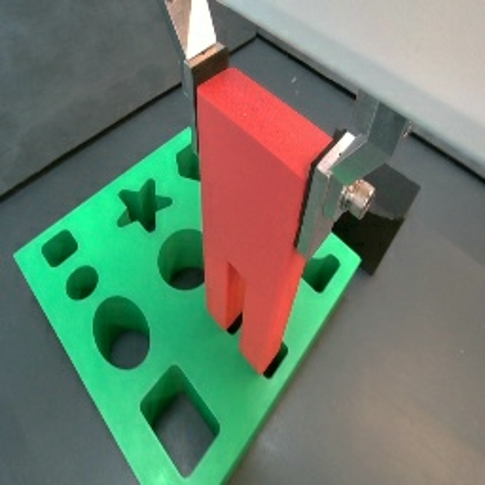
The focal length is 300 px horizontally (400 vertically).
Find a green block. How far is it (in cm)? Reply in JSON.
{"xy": [110, 269], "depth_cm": 26.0}
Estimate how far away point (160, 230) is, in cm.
28.3
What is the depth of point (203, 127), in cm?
13.7
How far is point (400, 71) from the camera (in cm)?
6.5
